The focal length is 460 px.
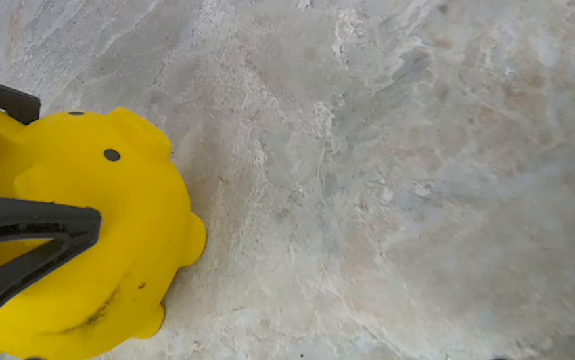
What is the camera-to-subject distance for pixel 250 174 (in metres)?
0.258

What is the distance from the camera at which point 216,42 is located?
0.288m

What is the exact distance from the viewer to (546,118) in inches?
7.67

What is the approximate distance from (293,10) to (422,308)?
16.7 cm

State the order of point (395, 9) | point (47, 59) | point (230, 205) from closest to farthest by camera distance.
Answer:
point (395, 9) → point (230, 205) → point (47, 59)

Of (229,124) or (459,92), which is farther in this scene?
(229,124)

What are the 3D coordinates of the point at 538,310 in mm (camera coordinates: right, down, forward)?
(96, 46, 185)

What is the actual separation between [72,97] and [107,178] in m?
0.187

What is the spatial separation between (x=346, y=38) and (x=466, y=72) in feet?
0.218

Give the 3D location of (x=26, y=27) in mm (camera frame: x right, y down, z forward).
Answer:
(-245, -134, 405)

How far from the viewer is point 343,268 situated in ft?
0.734

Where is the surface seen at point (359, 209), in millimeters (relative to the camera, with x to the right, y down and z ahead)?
(34, 12, 225)

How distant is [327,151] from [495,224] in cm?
8.4

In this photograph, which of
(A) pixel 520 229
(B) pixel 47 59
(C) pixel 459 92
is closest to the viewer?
(A) pixel 520 229

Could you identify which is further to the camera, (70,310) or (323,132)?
(323,132)

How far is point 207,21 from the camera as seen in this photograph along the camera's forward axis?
29.6cm

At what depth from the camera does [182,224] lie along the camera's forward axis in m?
0.230

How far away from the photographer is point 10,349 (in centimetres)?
20.2

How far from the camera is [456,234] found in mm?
203

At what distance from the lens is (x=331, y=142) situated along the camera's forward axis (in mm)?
238

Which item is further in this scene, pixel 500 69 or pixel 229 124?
pixel 229 124

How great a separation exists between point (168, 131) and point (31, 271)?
139 mm

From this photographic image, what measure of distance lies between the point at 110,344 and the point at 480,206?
17.8 centimetres
